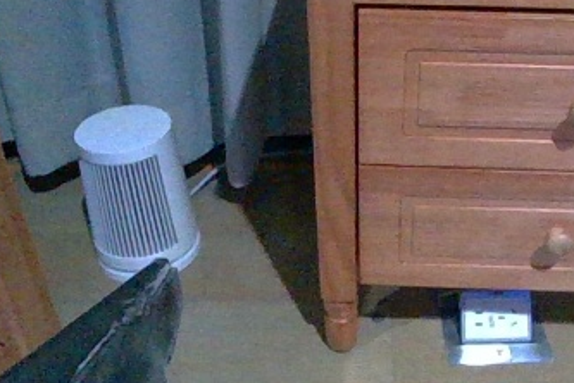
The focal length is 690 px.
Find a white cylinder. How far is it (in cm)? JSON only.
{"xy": [138, 188], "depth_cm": 79.2}
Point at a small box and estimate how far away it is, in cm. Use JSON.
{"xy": [497, 328], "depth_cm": 75.2}
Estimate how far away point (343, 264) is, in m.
0.675
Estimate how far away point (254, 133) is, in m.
0.899
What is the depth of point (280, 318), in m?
0.795
